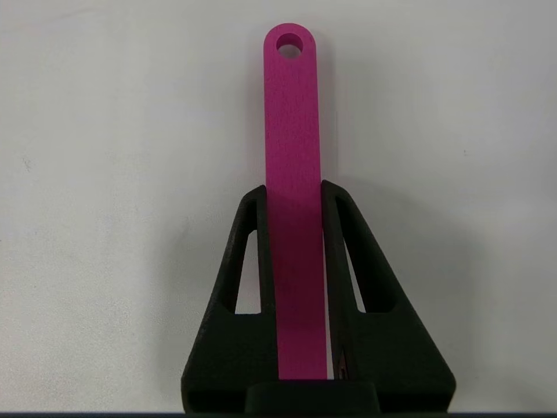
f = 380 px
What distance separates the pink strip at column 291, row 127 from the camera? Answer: 122 millimetres.
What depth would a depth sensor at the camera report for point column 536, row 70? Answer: 137 millimetres.
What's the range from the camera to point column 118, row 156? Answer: 131 millimetres.
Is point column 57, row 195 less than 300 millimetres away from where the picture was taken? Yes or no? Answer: Yes.
